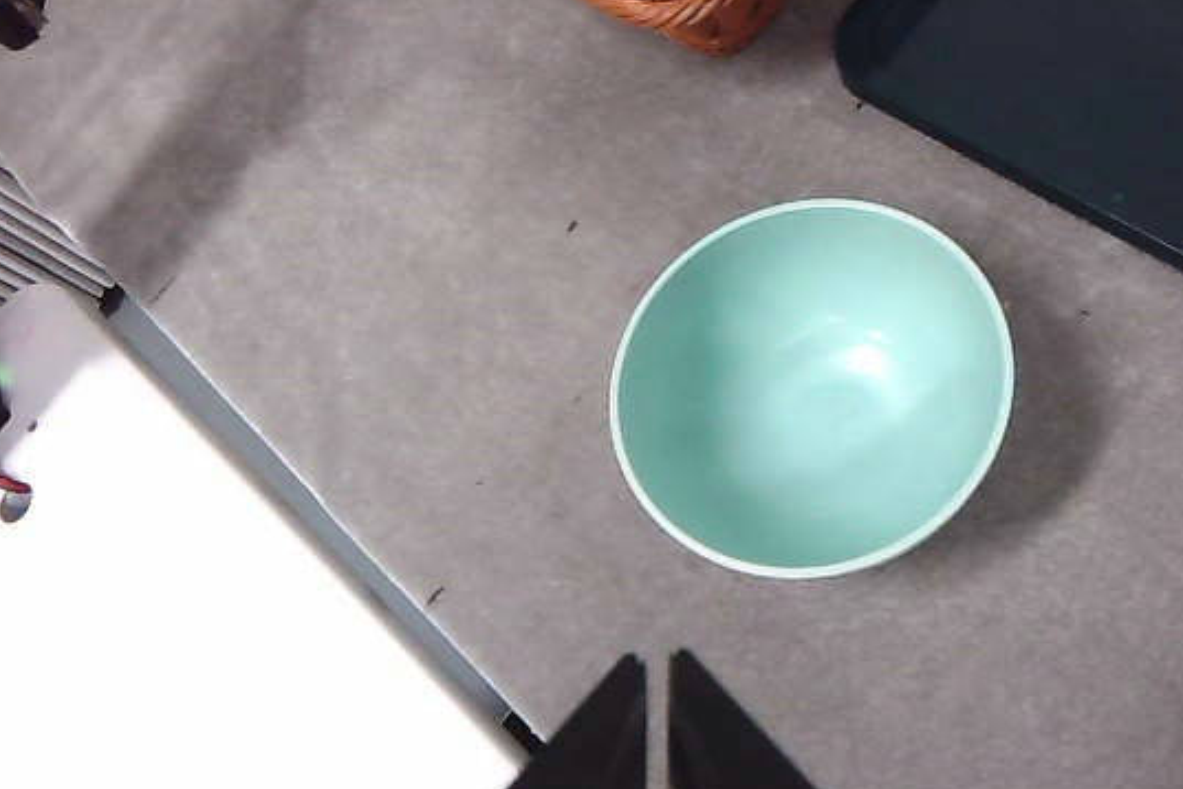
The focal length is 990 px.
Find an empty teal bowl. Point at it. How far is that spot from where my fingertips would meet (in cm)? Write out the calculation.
Where the fingertips would meet: at (659, 685), depth ≈ 12.3 cm
Empty teal bowl: at (816, 386), depth ≈ 34.4 cm
Forward = object depth − fingertip depth = 34.4 − 12.3 = 22.1 cm
Right of the fingertips ≈ 5.6 cm
Down from the fingertips ≈ -5.0 cm
Distance = √(forward² + right² + down²) = √(22.1² + 5.6² + (-5.0)²) = 23.3 cm
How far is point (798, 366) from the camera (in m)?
0.346
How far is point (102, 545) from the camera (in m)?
0.433
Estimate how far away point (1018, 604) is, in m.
0.306
